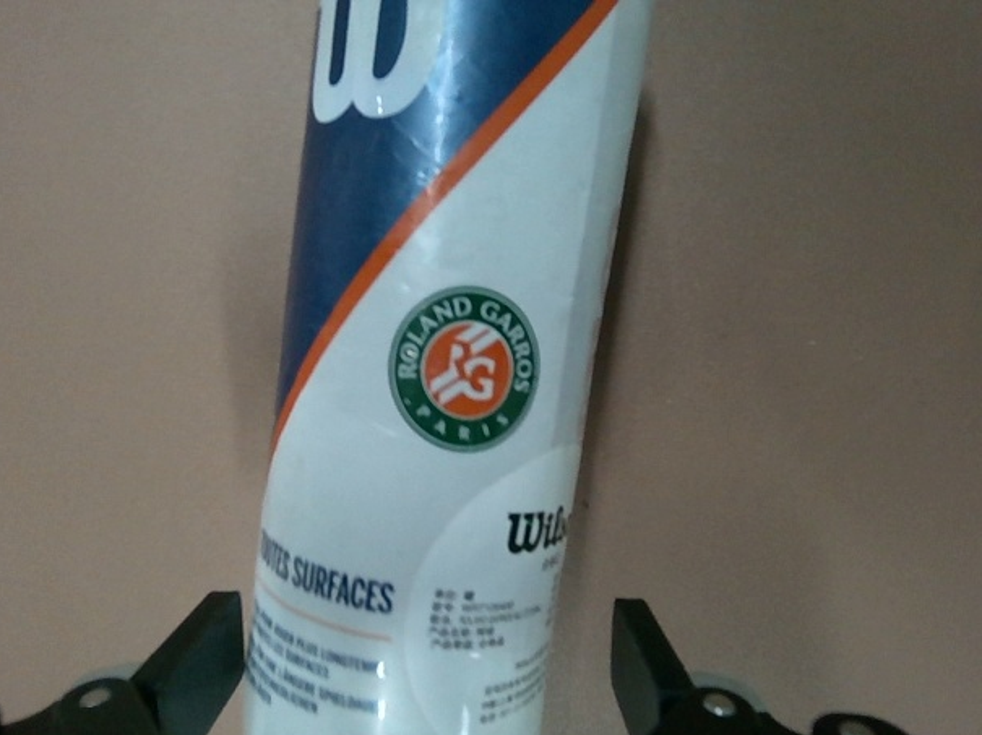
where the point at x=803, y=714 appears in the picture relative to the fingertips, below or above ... Below.
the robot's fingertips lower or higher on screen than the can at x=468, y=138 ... Lower.
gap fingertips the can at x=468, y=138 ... 12 cm.
